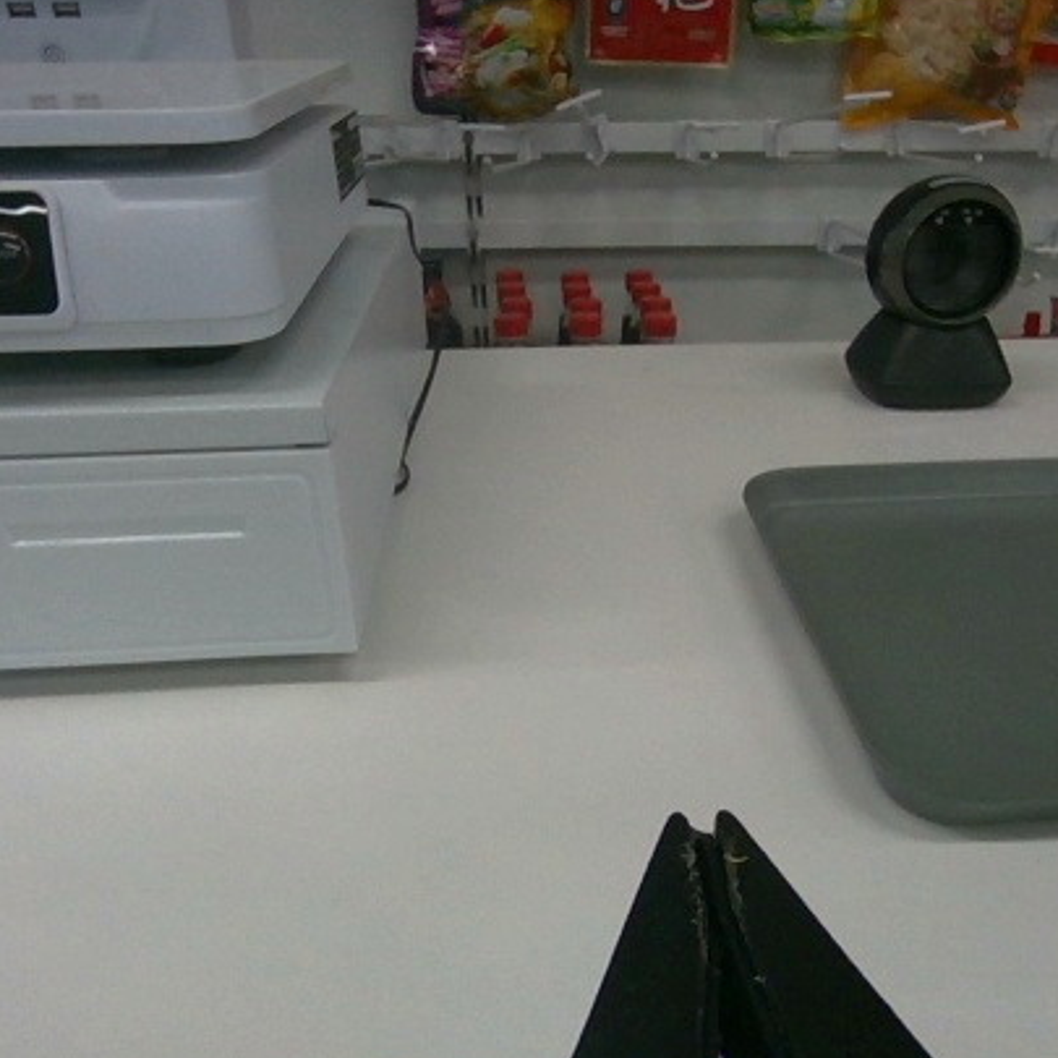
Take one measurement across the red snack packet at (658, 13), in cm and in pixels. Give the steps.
Actual size ≈ 14.4 cm
Opposite edges: (592, 12), (733, 15)
Size in the image = sqrt((733 - 592)^2 + (15 - 12)^2) = 141 px
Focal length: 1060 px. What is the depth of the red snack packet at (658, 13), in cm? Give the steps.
Distance from the camera = focal length * actual size / size in the image = 1060 * 14.4 / 141 = 108.3 cm
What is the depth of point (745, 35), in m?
1.11
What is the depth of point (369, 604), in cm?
45.5
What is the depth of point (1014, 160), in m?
1.18
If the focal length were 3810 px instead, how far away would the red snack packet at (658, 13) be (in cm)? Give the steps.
Distance from the camera = focal length * actual size / size in the image = 3810 * 14.4 / 141 = 389.1 cm
